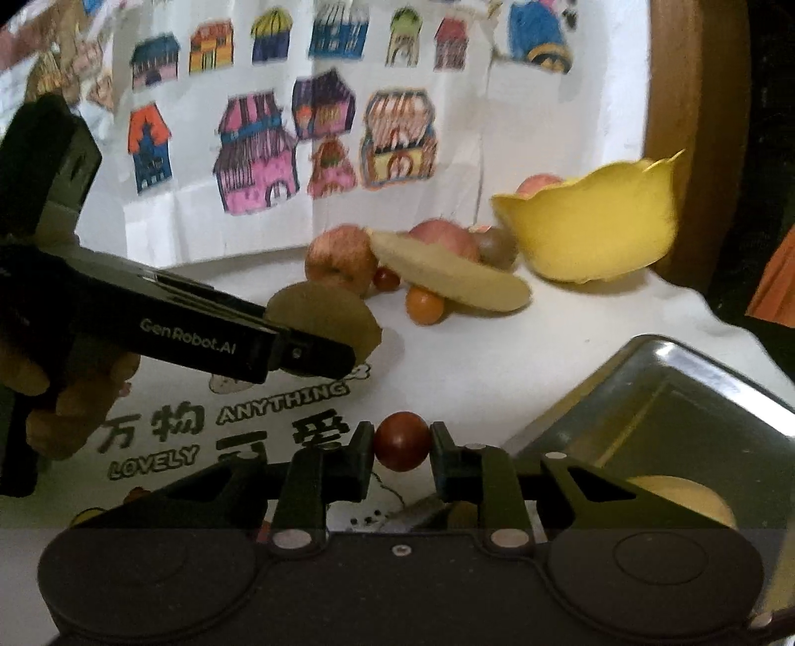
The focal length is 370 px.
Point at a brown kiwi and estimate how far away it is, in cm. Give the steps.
Location: (313, 308)
Edge pixels: (278, 291), (380, 341)
Span in the image = √((380 - 278)² + (341 - 291)²) = 114 px
Physical span ≈ 6.2 cm
Depth = focal length × physical span / span in the image = 370 × 6.2 / 114 = 20.1 cm
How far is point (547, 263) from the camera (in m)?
0.326
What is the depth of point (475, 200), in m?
0.400
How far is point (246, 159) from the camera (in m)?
0.282
